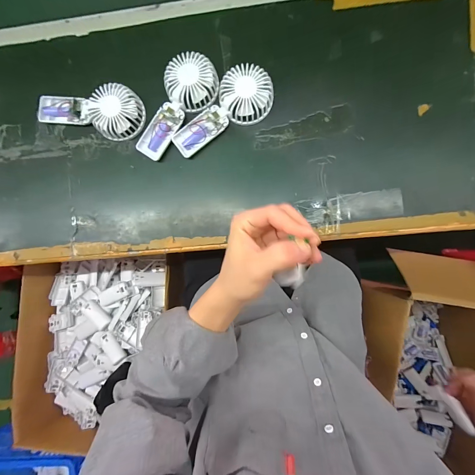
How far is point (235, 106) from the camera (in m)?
0.392
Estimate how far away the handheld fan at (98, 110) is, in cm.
42.5
